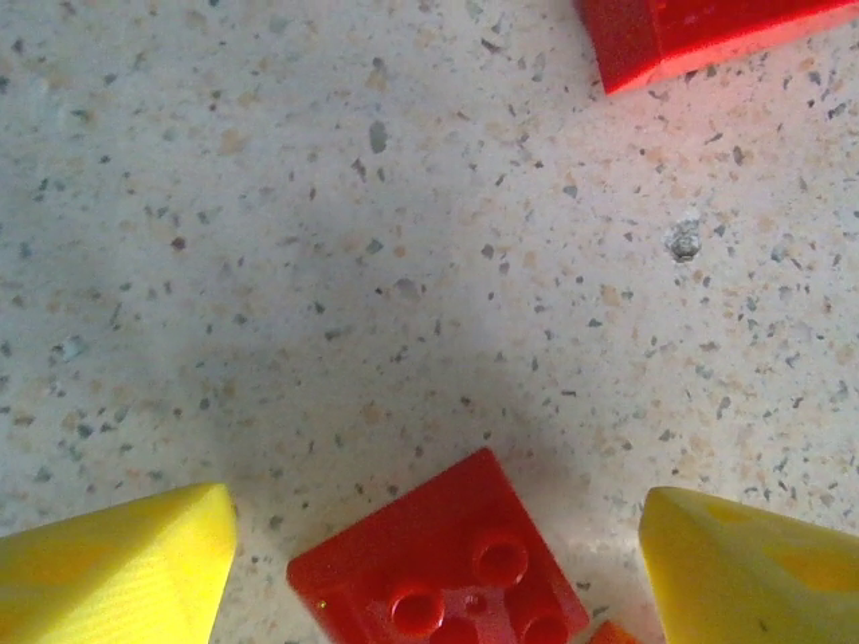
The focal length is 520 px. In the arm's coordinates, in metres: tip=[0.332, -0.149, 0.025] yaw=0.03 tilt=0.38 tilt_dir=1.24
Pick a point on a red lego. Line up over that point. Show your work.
Red lego: at (443, 564)
Spot straight below the gripper: (428, 485)
Gap right in the image ≈ 0.003 m
Gap up in the image ≈ -0.014 m
Image right, in the arm's axes = (cos(yaw), sin(yaw)) = (cos(0.03), sin(0.03)) = (1.000, 0.030)
Image up, in the arm's axes = (-sin(yaw), cos(yaw)) = (-0.030, 1.000)
Move = gap right * image right + gap up * image up = 0.003 * (1.000, 0.030) + (-0.014) * (-0.030, 1.000) = (0.003, -0.014) m
Goal = tip + move = (0.332, -0.149) + (0.003, -0.014) = (0.335, -0.163) m
Length of the move = sqrt(0.003^2 + (-0.014)^2) = 0.014 m
Lined up already (within 0.02 m)? 0.014 < 0.02, so yes
